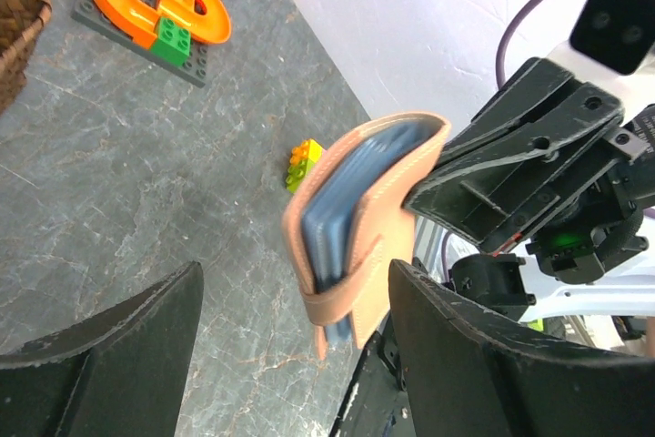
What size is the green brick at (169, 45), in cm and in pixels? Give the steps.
Actual span ≈ 3.3 cm
Edges: (163, 58), (179, 27)
Apparent span = √((179 - 163)² + (58 - 27)²) = 35 px
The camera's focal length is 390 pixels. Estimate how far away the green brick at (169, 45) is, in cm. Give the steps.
Distance from the camera = focal length · actual span / apparent span = 390 · 3.3 / 35 = 36.8 cm
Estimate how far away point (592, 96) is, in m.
0.20
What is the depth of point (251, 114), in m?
0.46
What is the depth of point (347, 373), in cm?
41.0
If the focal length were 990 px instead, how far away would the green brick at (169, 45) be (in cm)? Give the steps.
Distance from the camera = focal length · actual span / apparent span = 990 · 3.3 / 35 = 93.3 cm
